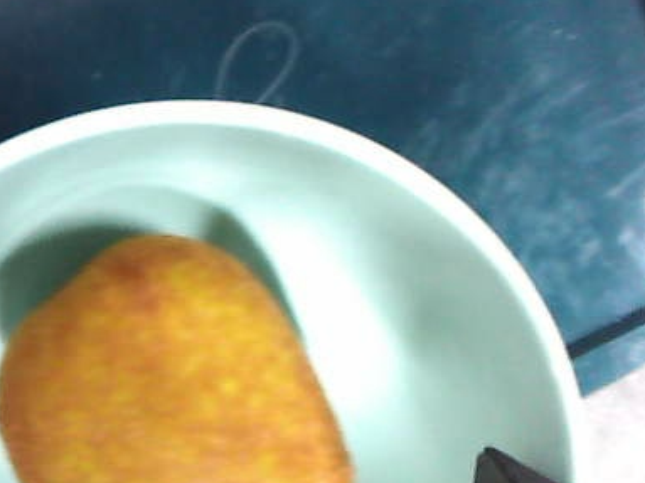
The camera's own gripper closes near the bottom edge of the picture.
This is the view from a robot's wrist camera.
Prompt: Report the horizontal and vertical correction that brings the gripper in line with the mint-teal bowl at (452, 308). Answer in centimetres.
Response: Right 4.1 cm, up 2.1 cm.

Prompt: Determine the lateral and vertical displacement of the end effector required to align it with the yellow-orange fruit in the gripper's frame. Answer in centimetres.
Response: Left 0.7 cm, up 0.7 cm.

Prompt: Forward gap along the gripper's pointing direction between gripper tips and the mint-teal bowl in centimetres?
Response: About 2.0 cm.

